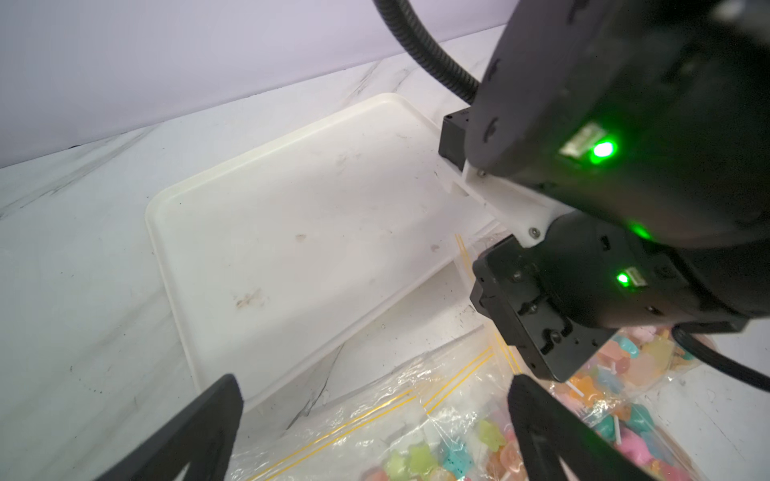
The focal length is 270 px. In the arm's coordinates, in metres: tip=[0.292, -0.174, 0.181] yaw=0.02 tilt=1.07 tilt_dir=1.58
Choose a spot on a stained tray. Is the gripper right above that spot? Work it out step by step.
Stained tray: at (175, 233)
Going straight down, the gripper lands at: (375, 416)
Error right in the picture ≈ -0.229 m
Error up in the picture ≈ 0.169 m
Picture right, in the arm's axes = (cos(yaw), sin(yaw)) = (cos(0.02), sin(0.02)) = (1.000, 0.020)
Picture up, in the arm's axes = (-sin(yaw), cos(yaw)) = (-0.020, 1.000)
Move = error right * picture right + error up * picture up = -0.229 * (1.000, 0.020) + 0.169 * (-0.020, 1.000) = (-0.232, 0.164) m
Goal = tip + move = (0.292, -0.174) + (-0.232, 0.164) = (0.060, -0.010) m
Length of the move = sqrt((-0.232)^2 + 0.164^2) = 0.284 m
Lined up (within 0.02 m)? 0.284 >= 0.02, so no
